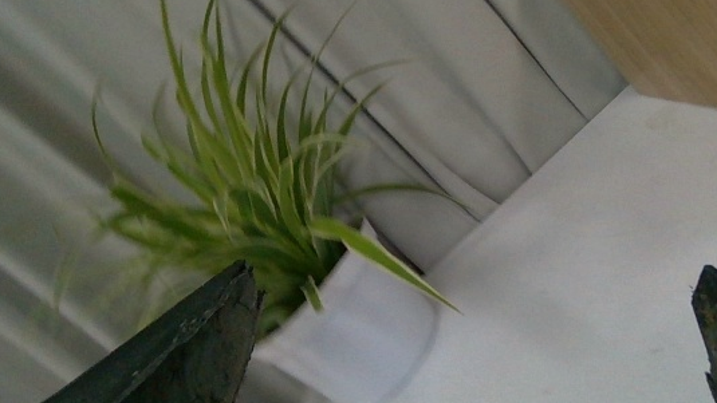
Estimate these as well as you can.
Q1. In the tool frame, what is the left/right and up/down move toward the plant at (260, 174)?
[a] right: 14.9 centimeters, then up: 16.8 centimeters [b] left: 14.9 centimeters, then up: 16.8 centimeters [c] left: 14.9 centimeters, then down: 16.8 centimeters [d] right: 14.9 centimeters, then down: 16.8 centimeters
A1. c

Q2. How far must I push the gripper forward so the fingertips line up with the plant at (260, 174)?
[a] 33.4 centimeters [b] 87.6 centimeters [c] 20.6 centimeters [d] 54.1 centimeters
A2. a

